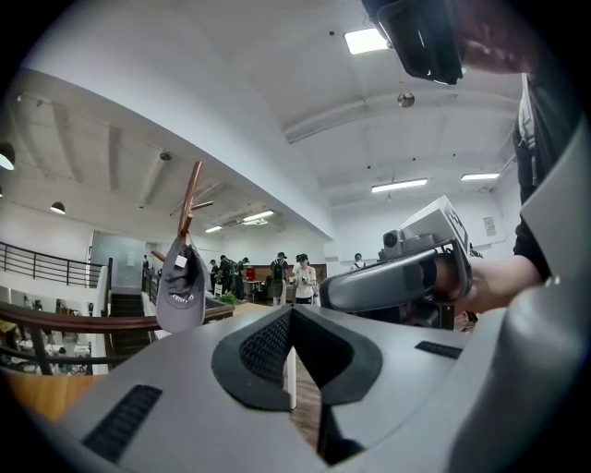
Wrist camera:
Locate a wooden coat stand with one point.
[187, 202]
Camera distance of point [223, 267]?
386.3 cm.
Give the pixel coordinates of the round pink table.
Round pink table not visible.
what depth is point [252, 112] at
138.9 cm.
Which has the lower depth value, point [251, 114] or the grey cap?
The grey cap.
